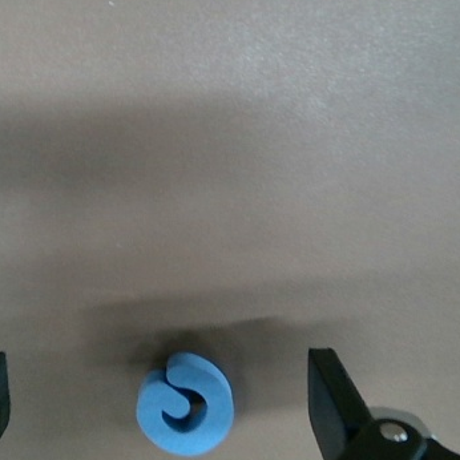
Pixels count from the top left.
- Please estimate the fingertips' distance from the blue letter near x=185, y=404. Tell me briefly.
- From the fingertips, the distance to the blue letter near x=185, y=404 comes to 1.9 centimeters.
